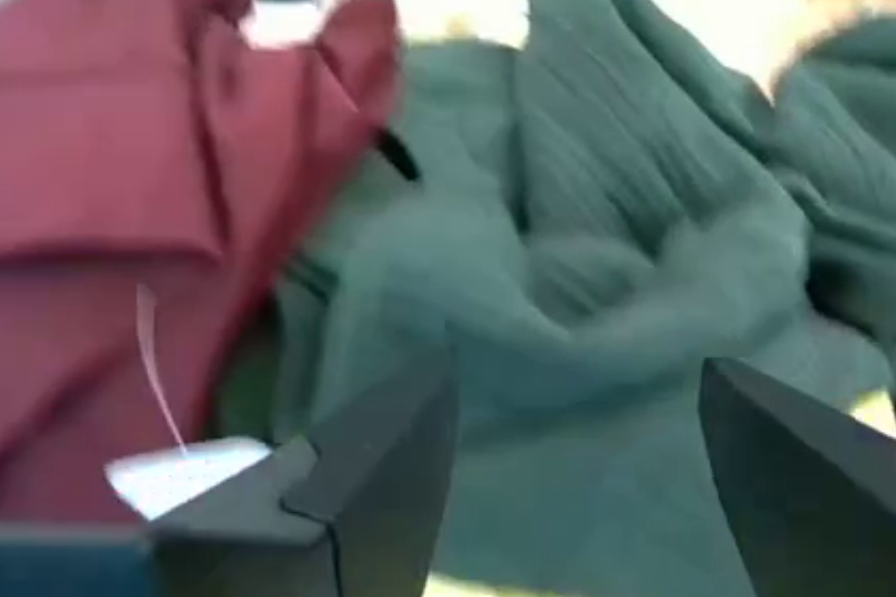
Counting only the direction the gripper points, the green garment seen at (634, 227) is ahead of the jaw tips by 10.4 cm.
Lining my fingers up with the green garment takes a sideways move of 2.5 cm right.
